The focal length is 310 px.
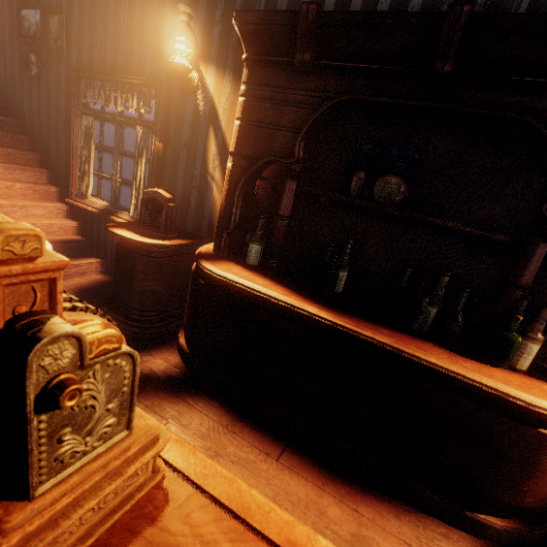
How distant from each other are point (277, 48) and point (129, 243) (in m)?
2.08

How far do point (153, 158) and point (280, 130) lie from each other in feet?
5.90

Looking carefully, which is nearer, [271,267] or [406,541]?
[406,541]

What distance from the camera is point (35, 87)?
4.56 metres

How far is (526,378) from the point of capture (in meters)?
1.91

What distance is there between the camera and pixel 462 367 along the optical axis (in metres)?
1.86

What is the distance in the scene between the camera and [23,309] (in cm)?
51

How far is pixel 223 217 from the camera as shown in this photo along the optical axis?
2919 millimetres

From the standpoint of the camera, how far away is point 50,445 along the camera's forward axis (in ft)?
1.77

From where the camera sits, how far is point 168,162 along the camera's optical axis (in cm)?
365

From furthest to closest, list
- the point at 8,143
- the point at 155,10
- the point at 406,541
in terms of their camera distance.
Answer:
the point at 8,143 > the point at 155,10 > the point at 406,541

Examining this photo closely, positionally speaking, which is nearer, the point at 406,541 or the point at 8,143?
the point at 406,541

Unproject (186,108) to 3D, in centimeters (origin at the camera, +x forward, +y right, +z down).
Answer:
(342, -93, -177)

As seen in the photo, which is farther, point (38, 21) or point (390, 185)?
point (38, 21)

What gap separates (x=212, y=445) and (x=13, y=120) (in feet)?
18.0

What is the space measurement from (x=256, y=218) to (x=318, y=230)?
2.19 feet

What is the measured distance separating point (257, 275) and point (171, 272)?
3.33ft

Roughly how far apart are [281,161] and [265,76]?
673 millimetres

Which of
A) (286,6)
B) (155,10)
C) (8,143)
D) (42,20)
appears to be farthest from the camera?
(8,143)

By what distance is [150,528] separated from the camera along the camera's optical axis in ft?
2.20

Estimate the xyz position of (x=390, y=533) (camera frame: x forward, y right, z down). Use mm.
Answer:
(1750, 687, 1531)

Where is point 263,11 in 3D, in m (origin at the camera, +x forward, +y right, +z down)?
(2.35, -0.07, -1.90)

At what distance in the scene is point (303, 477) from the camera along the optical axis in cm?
198
